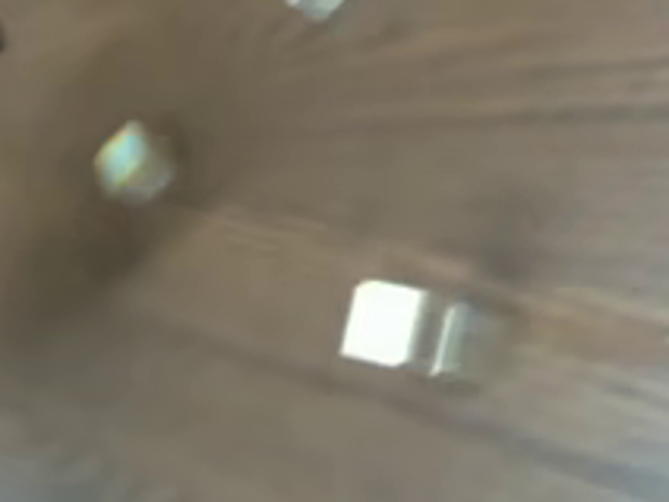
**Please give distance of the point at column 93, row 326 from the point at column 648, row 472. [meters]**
0.358 m.

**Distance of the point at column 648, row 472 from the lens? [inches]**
17.4 in.

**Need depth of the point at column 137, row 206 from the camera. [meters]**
0.648 m.

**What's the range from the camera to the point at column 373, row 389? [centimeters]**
52.5 cm.

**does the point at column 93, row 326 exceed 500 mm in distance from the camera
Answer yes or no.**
Yes.

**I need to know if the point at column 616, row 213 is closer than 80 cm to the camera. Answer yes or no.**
Yes.

